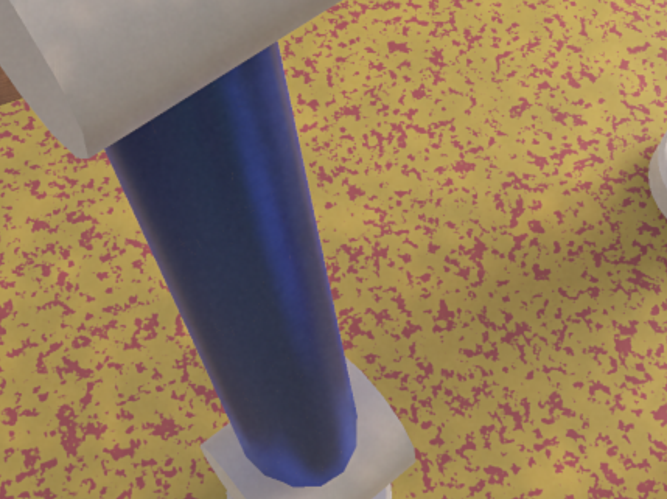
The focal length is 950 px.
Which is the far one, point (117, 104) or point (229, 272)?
Point (229, 272)
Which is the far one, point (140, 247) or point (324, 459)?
Point (140, 247)
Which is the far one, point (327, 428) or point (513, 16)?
Point (513, 16)
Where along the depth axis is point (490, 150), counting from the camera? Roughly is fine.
84 centimetres
